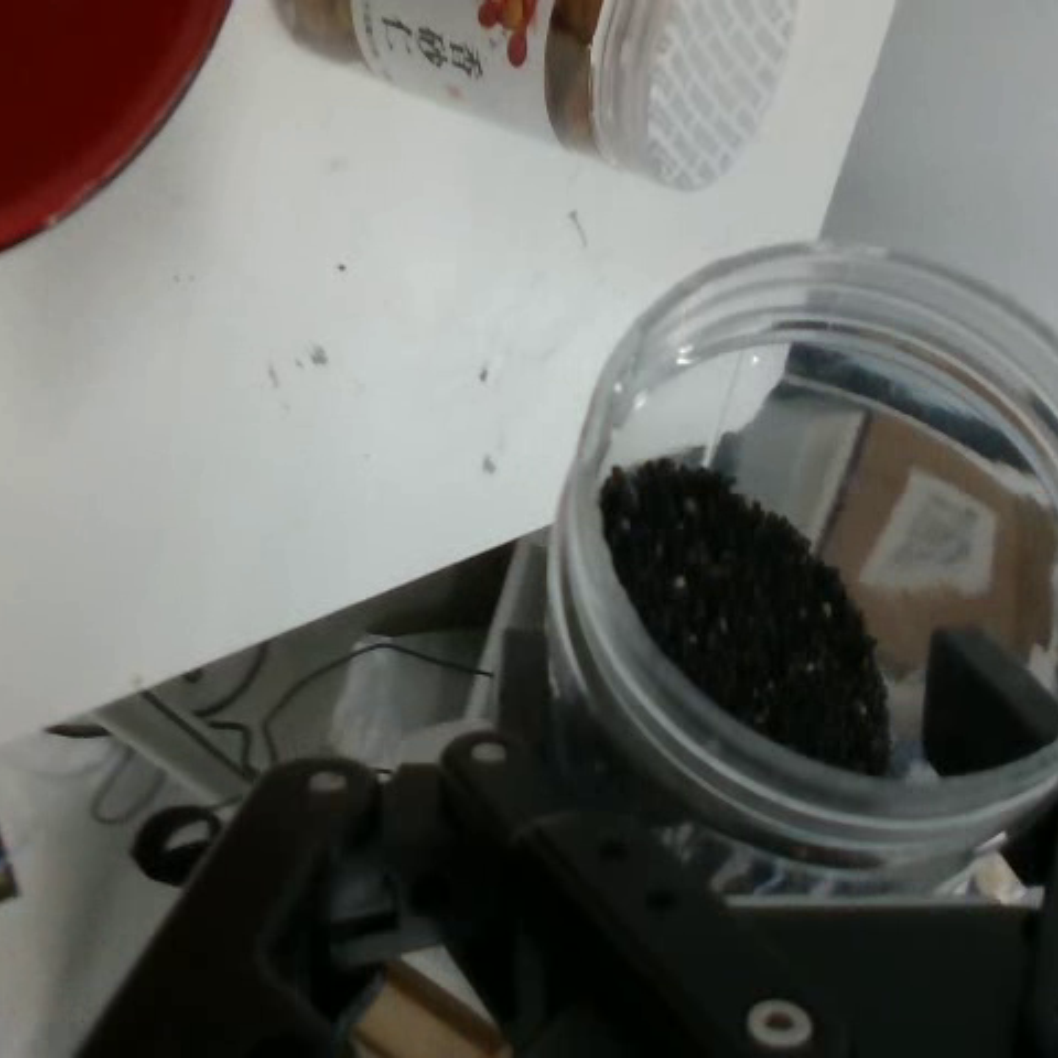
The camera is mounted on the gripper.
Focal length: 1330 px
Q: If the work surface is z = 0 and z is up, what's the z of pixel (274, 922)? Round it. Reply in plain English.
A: It's 21 centimeters up.
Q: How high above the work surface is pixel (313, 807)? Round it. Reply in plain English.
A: Its height is 20 centimeters.
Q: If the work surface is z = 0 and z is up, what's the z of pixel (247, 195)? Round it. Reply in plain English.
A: Its height is 0 centimeters.
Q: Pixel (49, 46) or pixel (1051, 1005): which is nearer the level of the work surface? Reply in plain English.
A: It's pixel (49, 46).
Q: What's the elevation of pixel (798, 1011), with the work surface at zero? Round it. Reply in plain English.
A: It's 25 centimeters up.
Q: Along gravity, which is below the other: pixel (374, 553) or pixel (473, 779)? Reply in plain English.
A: Pixel (374, 553) is lower.
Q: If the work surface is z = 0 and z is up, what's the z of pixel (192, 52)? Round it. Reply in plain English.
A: Its height is 6 centimeters.
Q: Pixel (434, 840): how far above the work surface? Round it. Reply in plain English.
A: Its height is 21 centimeters.
